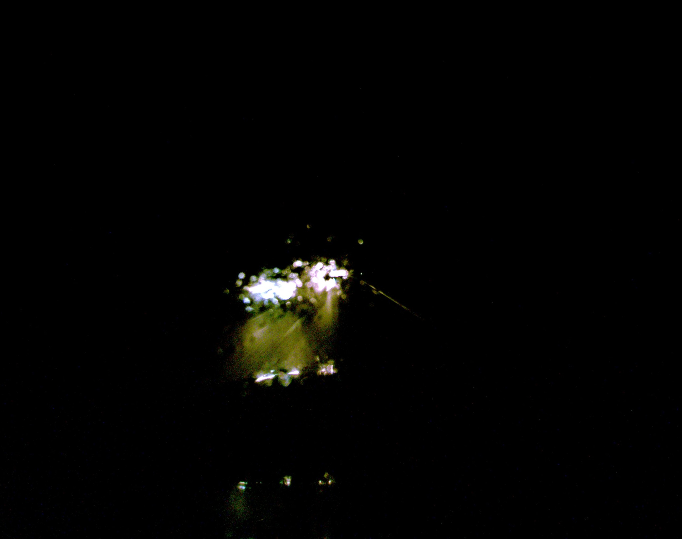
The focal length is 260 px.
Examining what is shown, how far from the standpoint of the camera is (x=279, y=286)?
39.1ft

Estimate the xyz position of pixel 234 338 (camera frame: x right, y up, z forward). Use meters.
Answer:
(-2.55, -1.59, 5.84)

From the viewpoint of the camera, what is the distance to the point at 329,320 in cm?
762

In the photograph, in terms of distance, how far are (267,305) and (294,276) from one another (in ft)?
5.93

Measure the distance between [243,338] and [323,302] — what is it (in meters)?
6.23

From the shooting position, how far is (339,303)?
469 inches

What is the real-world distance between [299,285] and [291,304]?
1013 mm

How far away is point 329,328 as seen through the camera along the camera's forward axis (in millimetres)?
6832

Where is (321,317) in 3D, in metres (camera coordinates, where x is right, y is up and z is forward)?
(-0.76, -1.56, 8.13)

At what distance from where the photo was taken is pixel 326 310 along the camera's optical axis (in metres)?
9.64

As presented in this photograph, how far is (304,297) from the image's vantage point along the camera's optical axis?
12.1 m

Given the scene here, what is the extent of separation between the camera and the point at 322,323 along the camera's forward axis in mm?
7264

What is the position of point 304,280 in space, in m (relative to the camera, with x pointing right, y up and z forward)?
(-1.96, -0.57, 12.10)

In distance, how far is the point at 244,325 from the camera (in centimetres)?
709

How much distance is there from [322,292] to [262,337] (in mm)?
11815

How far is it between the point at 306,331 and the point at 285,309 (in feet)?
18.3

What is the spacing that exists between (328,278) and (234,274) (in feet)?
52.0

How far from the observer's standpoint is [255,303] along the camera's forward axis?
38.6 ft
